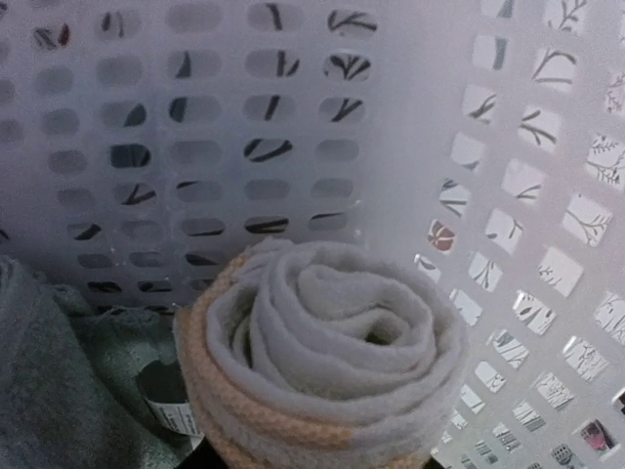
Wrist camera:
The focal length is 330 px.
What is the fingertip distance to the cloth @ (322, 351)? 5 cm
